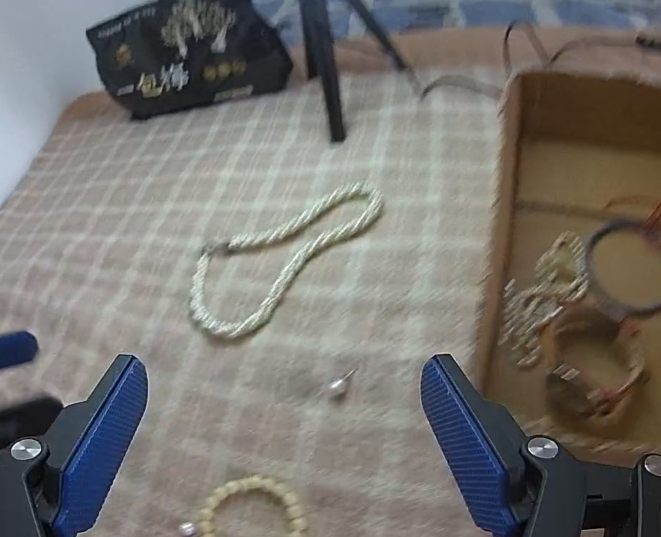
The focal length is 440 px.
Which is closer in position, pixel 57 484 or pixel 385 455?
pixel 57 484

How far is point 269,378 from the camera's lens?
25.8 centimetres

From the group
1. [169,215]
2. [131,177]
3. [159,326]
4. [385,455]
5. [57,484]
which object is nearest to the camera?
[57,484]

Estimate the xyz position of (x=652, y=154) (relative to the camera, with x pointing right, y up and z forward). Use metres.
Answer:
(0.264, 0.085, 0.275)

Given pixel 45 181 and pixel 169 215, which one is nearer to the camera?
pixel 169 215

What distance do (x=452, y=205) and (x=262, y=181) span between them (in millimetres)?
166

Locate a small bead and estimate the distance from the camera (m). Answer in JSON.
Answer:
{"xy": [338, 386], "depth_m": 0.245}

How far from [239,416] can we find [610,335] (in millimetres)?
218

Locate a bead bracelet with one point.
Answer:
(254, 528)

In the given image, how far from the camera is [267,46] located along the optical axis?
16.76 inches

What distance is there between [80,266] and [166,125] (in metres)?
0.216

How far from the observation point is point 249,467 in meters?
0.226

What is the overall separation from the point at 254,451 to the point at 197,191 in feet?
0.813

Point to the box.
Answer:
(501, 230)

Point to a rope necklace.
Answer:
[286, 262]

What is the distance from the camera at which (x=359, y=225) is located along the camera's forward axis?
1.019 feet

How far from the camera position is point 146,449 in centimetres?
24.4

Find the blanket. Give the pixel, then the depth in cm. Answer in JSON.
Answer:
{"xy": [123, 227], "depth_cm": 38.6}

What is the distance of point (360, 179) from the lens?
0.343 metres

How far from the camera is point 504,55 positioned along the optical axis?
16.10 inches

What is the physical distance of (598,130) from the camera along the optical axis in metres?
0.287

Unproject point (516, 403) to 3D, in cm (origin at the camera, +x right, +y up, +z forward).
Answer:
(9.9, -7.1, 20.8)
